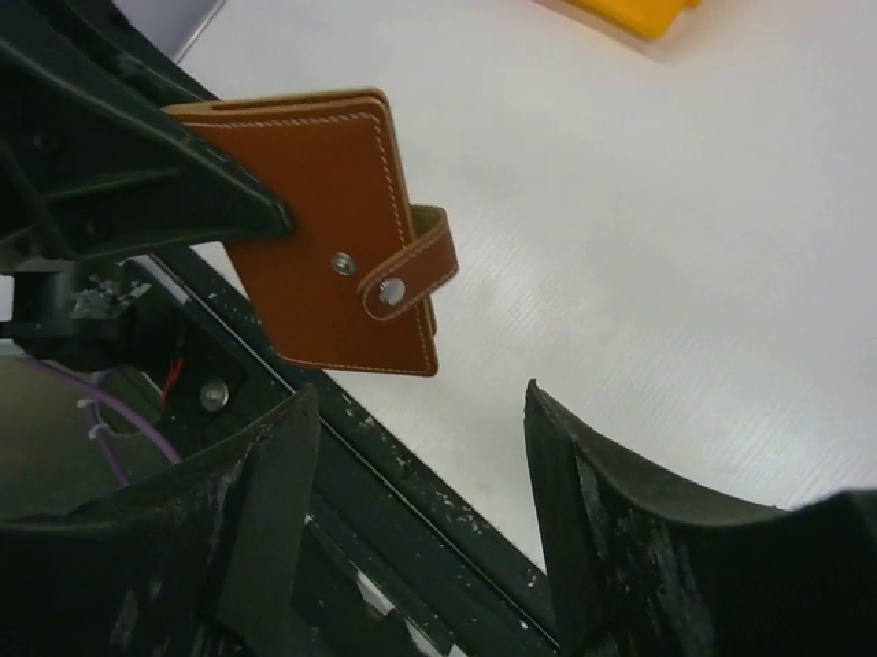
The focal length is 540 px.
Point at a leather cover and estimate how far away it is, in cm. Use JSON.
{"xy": [324, 149], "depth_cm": 15.6}
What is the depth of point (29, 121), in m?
0.163
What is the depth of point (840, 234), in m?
0.377
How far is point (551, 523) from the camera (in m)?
0.112
